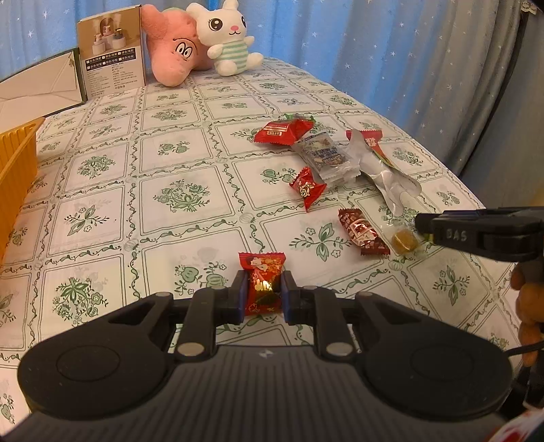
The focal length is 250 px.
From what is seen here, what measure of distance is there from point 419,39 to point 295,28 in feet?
1.602

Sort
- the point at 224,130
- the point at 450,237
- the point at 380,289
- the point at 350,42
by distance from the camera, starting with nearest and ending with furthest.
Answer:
the point at 450,237
the point at 380,289
the point at 224,130
the point at 350,42

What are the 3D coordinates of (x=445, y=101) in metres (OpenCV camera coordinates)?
(0.756, -0.477, 0.786)

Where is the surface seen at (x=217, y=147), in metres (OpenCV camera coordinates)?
(-0.056, -0.079, 0.286)

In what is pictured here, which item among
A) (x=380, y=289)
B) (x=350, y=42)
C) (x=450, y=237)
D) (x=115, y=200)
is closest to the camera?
(x=450, y=237)

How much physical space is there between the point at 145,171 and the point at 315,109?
0.277 m

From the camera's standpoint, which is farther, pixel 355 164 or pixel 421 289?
pixel 355 164

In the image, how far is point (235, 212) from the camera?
21.9 cm

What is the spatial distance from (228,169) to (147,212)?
9.5cm

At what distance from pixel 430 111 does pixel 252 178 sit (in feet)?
3.360

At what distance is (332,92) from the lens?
447 millimetres

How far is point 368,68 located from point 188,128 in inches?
28.17

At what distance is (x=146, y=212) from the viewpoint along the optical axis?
0.210 m

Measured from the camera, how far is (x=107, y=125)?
0.312 meters

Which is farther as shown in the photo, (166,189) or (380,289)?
(166,189)

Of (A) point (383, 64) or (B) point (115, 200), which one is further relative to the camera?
(A) point (383, 64)

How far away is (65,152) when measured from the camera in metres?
0.265

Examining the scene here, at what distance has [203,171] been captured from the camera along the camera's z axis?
0.831 feet

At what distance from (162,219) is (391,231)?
0.208 metres

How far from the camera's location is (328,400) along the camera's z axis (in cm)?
4.3

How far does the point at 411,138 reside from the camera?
1.196 ft

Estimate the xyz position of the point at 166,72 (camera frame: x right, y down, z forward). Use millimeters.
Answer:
(-185, -265, 390)

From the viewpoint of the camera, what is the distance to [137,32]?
0.349 m
